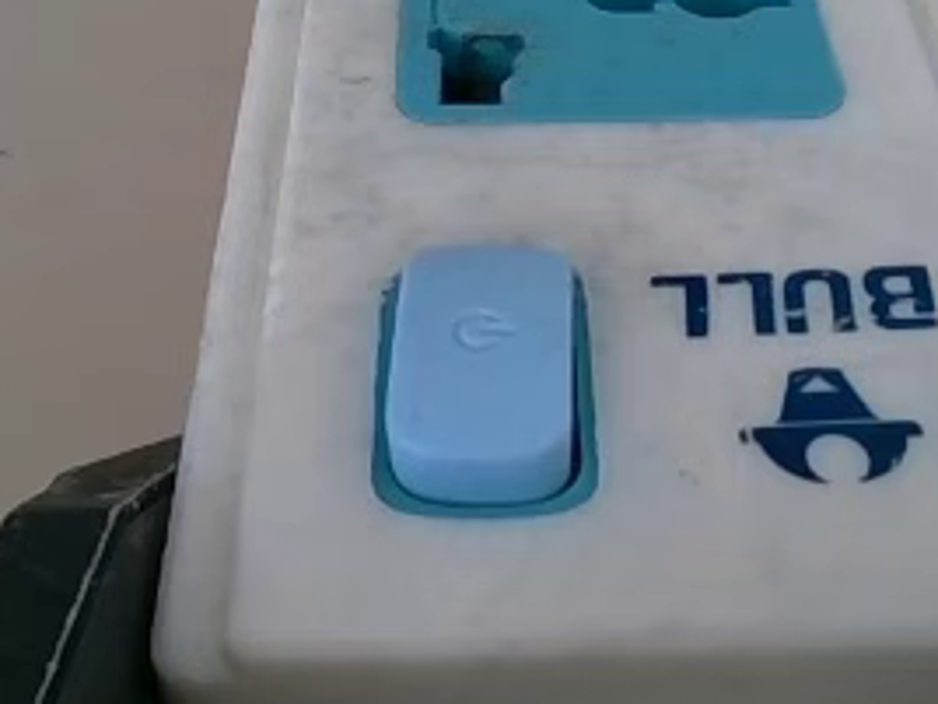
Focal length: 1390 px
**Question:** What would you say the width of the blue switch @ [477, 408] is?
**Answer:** 11 mm

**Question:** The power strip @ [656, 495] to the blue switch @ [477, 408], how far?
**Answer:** 11 mm

